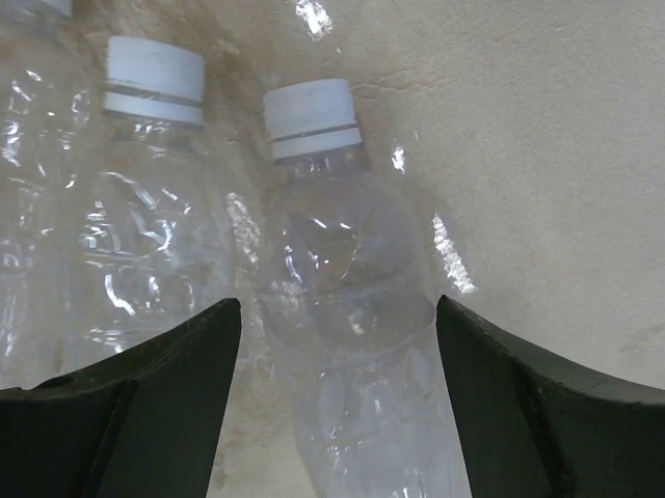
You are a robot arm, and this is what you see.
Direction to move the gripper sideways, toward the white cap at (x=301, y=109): left.
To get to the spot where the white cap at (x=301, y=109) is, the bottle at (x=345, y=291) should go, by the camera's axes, 0.017 meters to the left, 0.070 meters up and 0.007 meters back.
